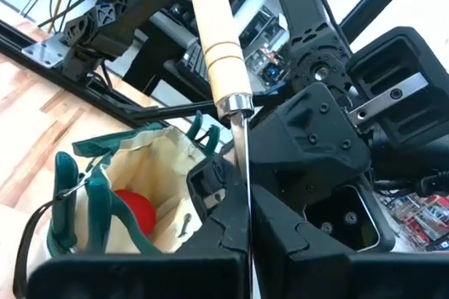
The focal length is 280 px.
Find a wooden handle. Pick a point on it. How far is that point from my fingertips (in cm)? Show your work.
Where the fingertips would meet: at (248, 196), depth ≈ 11.0 cm
Wooden handle: at (224, 60), depth ≈ 11.3 cm
Forward = object depth − fingertip depth = 11.3 − 11.0 = 0.3 cm
Right of the fingertips ≈ -0.9 cm
Down from the fingertips ≈ -5.5 cm
Total distance = √(forward² + right² + down²) = √(0.3² + (-0.9)² + (-5.5)²) = 5.6 cm
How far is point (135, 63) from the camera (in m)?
0.927
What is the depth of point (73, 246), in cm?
20.7
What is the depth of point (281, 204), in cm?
8.5
